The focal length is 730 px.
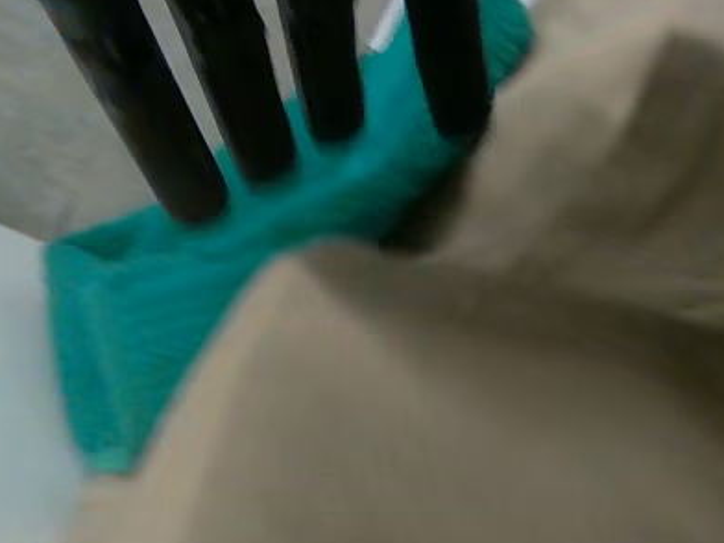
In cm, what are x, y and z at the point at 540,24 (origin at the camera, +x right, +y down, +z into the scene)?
(6.6, -9.1, 26.6)

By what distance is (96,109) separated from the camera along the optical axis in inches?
21.16

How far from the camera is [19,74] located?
20.42 inches

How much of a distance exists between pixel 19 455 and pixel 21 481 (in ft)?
0.051

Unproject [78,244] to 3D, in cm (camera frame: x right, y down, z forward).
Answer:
(-14.3, -1.3, 38.5)

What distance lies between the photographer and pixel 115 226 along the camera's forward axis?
1.320 feet

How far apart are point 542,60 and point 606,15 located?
2.4 centimetres

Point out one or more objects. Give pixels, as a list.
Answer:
- khaki garment [549, 508]
- teal cloth [163, 307]

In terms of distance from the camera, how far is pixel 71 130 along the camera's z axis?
537 millimetres

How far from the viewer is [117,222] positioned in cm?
40.6

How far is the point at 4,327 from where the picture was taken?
0.389m

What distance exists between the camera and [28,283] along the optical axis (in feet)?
1.506

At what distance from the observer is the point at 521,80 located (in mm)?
235

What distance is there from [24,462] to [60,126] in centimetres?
30.4
